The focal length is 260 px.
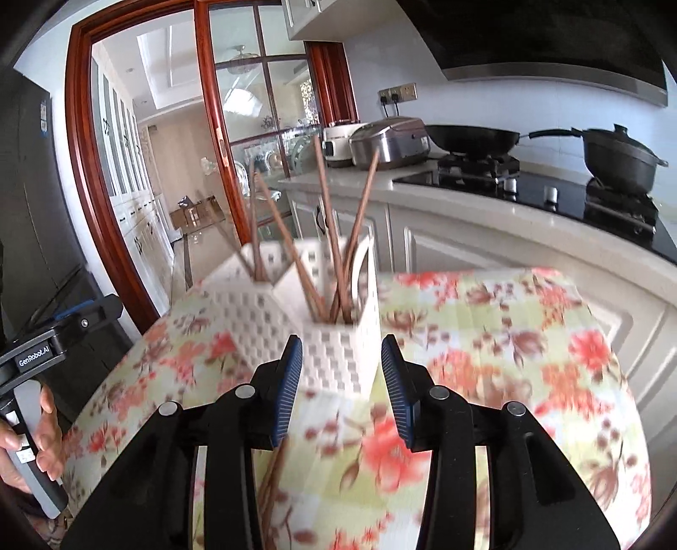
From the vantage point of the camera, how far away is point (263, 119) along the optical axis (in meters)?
1.255

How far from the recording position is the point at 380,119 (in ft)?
4.140

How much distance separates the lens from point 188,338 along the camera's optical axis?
0.399 m

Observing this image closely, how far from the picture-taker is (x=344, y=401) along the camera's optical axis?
260 millimetres

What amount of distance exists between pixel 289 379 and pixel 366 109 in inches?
63.40

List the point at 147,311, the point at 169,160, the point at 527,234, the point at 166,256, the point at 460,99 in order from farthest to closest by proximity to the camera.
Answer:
the point at 169,160, the point at 166,256, the point at 147,311, the point at 460,99, the point at 527,234

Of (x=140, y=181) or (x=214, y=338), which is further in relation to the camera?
(x=140, y=181)

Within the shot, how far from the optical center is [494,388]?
22.9cm

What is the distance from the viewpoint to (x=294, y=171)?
1.494 metres

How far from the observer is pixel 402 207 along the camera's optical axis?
66.3 centimetres

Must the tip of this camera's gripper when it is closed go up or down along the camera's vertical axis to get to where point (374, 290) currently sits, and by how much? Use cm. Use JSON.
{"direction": "up", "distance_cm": 2.7}

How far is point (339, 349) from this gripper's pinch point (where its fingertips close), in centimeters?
9.0

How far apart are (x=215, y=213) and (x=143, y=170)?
2.617 m

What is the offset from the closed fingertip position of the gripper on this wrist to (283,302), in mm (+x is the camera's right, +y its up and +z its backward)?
(-46, 18, -75)

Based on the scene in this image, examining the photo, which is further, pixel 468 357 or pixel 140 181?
pixel 140 181

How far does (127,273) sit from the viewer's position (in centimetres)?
105.9

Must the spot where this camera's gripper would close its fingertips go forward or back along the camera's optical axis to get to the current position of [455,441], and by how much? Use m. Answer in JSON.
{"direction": "back", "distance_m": 0.074}

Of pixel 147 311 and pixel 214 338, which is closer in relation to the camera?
pixel 214 338

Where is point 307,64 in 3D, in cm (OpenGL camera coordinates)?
(-20.8, 135.1, -122.6)

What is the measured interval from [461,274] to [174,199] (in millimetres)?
5887

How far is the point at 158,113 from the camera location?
10.236 feet

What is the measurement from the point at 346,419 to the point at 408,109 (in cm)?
133.9

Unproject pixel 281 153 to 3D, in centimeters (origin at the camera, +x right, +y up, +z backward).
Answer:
(-35.1, 74.6, -139.8)

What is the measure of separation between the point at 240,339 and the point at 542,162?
107.0 centimetres

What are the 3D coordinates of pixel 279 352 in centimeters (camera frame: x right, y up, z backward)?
(-6.0, -7.2, -24.8)

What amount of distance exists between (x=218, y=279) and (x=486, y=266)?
20.55 inches

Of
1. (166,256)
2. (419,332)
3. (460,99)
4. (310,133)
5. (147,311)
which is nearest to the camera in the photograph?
(419,332)
